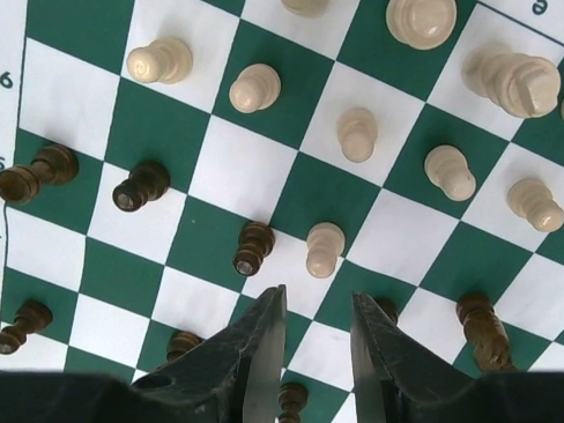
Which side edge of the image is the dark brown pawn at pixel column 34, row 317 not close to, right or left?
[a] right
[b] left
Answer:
[a]
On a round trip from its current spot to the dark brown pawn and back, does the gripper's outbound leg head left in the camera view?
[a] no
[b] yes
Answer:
[b]
